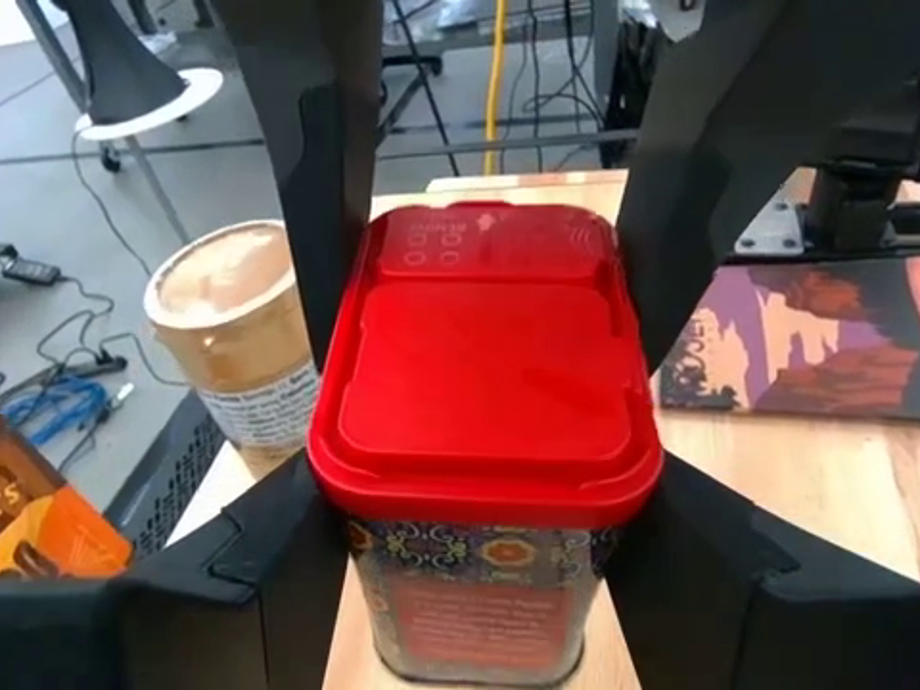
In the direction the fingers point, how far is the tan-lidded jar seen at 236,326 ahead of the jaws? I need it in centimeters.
17.6 cm

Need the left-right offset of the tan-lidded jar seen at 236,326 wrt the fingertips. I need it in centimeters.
left by 9.4 cm

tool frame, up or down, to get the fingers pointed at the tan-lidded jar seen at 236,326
down

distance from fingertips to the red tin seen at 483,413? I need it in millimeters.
32 mm

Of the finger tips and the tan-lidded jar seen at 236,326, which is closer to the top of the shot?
the tan-lidded jar seen at 236,326

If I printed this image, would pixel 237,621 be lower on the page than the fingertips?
yes

